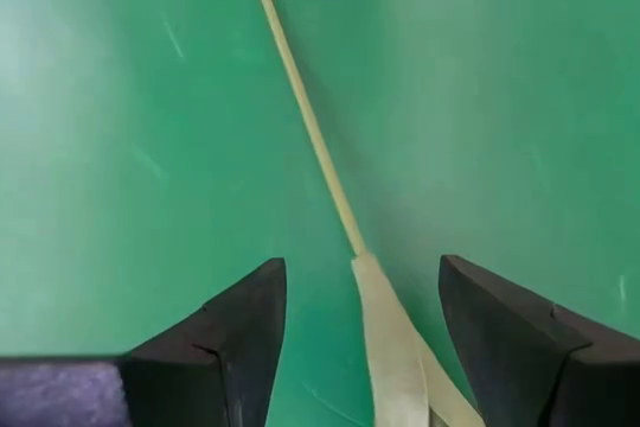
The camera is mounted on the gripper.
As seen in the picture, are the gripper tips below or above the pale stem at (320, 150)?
below

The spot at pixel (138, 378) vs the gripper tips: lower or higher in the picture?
lower

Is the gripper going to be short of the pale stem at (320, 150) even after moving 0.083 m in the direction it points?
no

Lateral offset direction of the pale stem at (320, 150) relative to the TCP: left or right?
left

